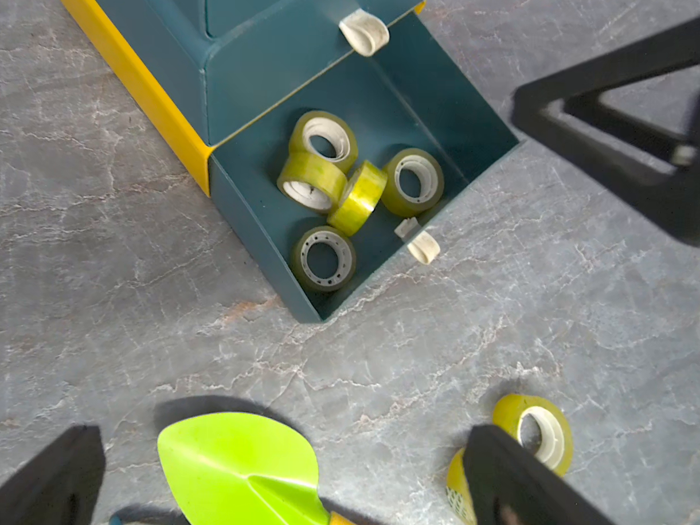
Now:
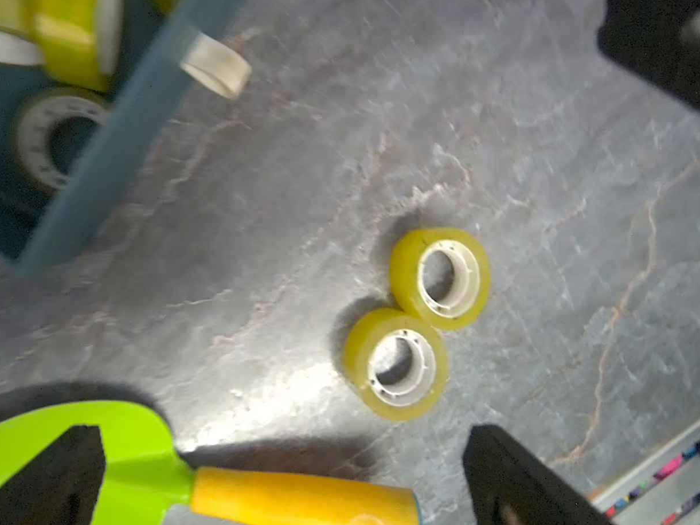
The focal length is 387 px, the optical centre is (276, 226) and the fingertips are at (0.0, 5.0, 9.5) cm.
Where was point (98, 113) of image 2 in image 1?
[340, 245]
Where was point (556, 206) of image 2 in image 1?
[627, 418]
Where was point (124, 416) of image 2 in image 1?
[296, 445]
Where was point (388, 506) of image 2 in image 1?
out of view
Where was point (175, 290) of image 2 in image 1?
[346, 370]
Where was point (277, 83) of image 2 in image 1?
[438, 262]
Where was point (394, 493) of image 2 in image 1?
out of view
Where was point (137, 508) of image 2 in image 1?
[283, 523]
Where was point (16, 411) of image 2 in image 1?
[232, 410]
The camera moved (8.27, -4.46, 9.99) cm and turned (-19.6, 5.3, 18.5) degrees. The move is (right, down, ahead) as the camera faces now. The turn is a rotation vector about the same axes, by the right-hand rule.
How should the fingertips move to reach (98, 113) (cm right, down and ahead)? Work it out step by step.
In image 1: (340, 245)
Lens distortion: small
Corrected for the turn = (340, 245) rotated by (19.6, -5.3, -18.5) degrees = (287, 95)
Disparity in x = 287 - 98 = 189 px
Pixels from centre = 287 - 276 = 11 px
Depth = (focal length · move right - pixels from centre · move ahead) / disparity = (387 · 8.27 - 11 · 9.99) / 189 = (3200.49 - 109.89) / 189 = 3090.6 / 189 = 16.4 cm
Right of the camera ≈ -7.5 cm
Down from the camera ≈ -4.5 cm
From the fingertips = (right, down, depth) - fingertips = (-7.5, -4.5, 16.4) - (0.0, 5.0, 9.5) = (-7.5, -9.5, 6.9) cm
Is that point where the fingertips would close? no
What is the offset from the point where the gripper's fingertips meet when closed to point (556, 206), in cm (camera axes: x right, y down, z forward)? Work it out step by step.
In image 1: (627, 418)
Lens distortion: small, but non-square pixels can throw off triangulation
Depth by eye ≈ 22.6 cm
Right of the camera = (x - centre x) · depth / focal length = (556 - 276) · 22.6 / 387 = 16.4 cm
Down from the camera = (y - centre y) · depth / focal length = (206 - 226) · 22.6 / 387 = -1.2 cm
From the fingertips = (right, down, depth) - fingertips = (16.4, -1.2, 22.6) - (0.0, 5.0, 9.5) = (16.4, -6.2, 13.1) cm
Is that point where the fingertips would close? no
